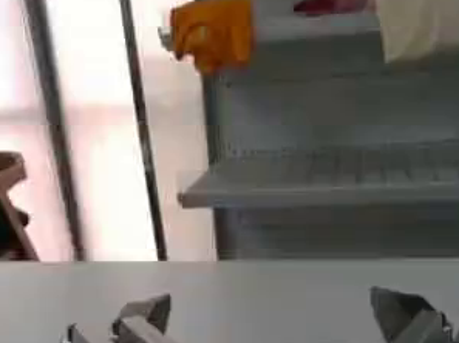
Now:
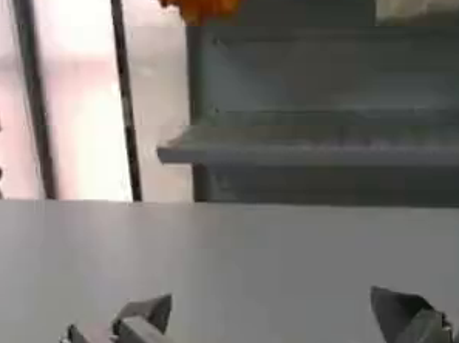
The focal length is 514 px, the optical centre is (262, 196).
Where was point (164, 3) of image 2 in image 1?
[179, 56]
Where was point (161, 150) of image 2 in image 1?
[181, 196]
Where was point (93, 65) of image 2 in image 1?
[114, 112]
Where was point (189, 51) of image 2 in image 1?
[204, 98]
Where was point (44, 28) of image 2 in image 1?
[65, 79]
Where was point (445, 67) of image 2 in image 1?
[458, 98]
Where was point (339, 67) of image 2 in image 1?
[352, 103]
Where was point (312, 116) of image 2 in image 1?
[329, 153]
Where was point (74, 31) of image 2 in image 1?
[95, 80]
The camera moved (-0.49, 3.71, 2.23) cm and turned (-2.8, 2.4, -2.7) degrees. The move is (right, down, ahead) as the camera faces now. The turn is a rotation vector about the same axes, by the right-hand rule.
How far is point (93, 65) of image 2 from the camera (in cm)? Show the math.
Match in image 1: (114, 112)
Lens distortion: small
Without the rotation = (114, 112) rotated by (2.8, -2.4, 2.7) degrees = (94, 77)
Shift in y = 77 - 65 = 12 px
Pixels from centre = 77 - 196 = -119 px
Depth = (focal length * move down - pixels from centre * move ahead) / shift = (514 * 3.71 - (-119) * 2.23) / 12 = (1906.94 - (-265.37)) / 12 = 2172.31 / 12 = 181.0 cm
